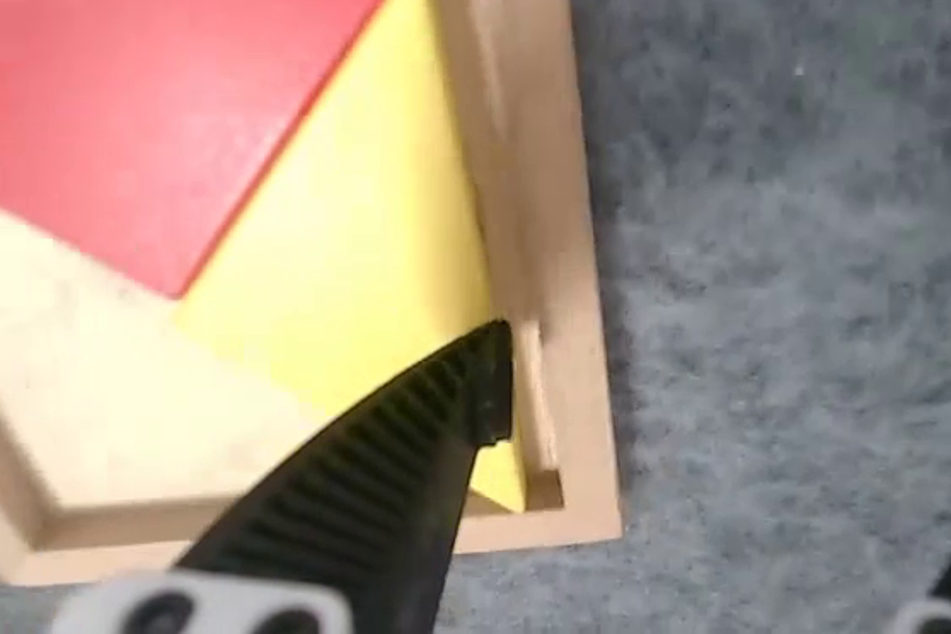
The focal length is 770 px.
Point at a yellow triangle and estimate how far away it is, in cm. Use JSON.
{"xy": [348, 268], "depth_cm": 11.4}
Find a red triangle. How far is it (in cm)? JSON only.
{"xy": [159, 72], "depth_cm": 9.9}
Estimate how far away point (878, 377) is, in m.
0.136
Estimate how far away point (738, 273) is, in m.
0.125
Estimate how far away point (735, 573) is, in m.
0.162
